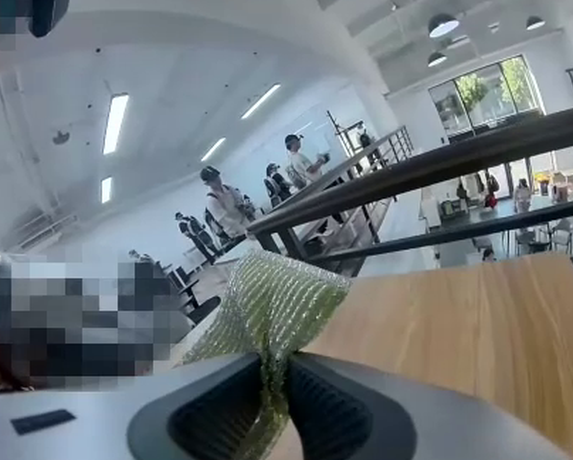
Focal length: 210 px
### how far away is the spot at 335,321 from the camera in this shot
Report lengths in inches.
approximately 20.0in

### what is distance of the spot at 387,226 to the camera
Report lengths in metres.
approximately 2.403m

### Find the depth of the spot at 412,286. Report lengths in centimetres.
approximately 48.6cm

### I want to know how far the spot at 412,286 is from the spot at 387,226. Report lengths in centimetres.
approximately 211.7cm

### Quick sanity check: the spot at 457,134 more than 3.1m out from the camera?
yes

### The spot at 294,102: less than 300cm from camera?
no

